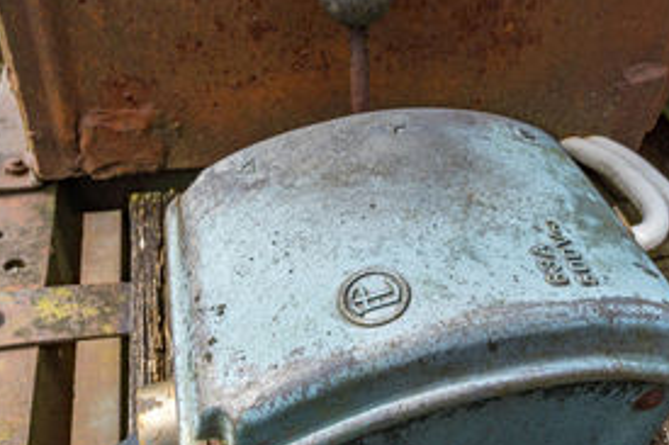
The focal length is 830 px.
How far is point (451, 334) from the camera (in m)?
0.356
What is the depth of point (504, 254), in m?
0.391
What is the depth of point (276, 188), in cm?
43.1
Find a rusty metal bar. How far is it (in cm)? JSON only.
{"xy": [30, 317], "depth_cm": 50.8}
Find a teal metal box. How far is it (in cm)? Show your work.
Position in the image: (405, 324)
Edge pixels: (176, 358), (667, 285)
Size in the image = √((667 − 176)² + (358 − 285)²) = 496 px
Real size ≈ 23.1 cm
Distance = focal length × real size / size in the image = 830 × 23.1 / 496 = 38.7 cm
